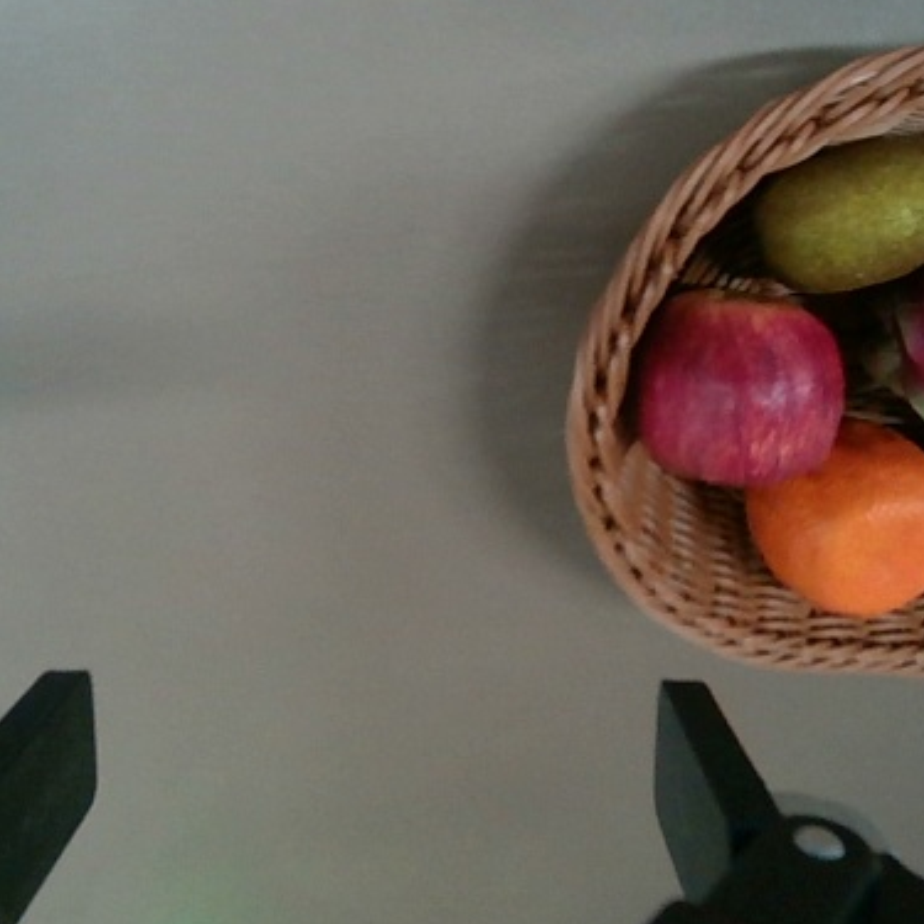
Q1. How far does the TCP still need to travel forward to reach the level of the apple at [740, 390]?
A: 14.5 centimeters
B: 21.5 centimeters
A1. A

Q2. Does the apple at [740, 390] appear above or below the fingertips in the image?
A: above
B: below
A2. A

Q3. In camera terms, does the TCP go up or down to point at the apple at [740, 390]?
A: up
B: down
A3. A

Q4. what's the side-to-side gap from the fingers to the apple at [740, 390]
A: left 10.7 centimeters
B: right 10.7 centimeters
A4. B

